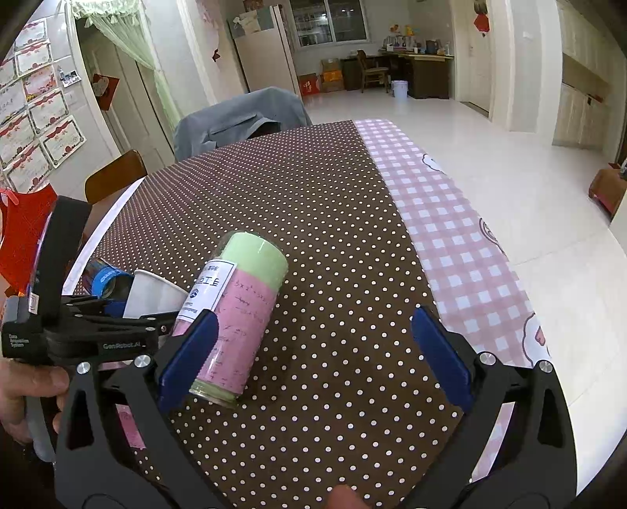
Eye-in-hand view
### What depth does the camera see the surface at 486,133 at?
1.93 m

### From where this photo was taken, how far away is the surface at 479,90?
2.32 m

### Is the surface at 258,72 further back in the scene than the surface at 153,326? Write 1 for yes and 0 for no.
1

### Determine whether the surface at 275,418 or the surface at 236,71 is closer to the camera.
the surface at 275,418

### How far off is the surface at 443,54 from whoever took this picture?
2.33 m

### Q: distance between the surface at 479,90 and the surface at 153,326?
3.97 m

